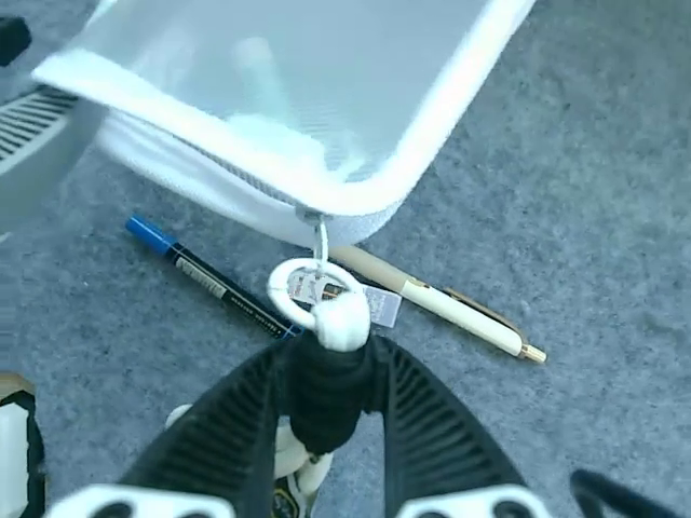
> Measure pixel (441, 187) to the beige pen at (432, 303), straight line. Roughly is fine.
6 centimetres.
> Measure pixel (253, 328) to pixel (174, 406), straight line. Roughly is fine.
5 centimetres.
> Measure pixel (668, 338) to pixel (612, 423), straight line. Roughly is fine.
5 centimetres.
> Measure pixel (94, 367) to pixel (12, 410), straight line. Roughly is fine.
4 centimetres.
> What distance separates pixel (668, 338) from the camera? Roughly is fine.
24 centimetres.
